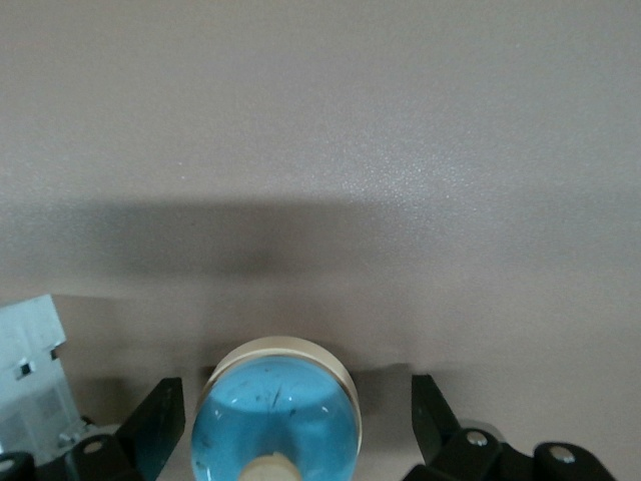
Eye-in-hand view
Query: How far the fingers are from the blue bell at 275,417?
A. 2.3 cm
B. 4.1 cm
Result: B. 4.1 cm
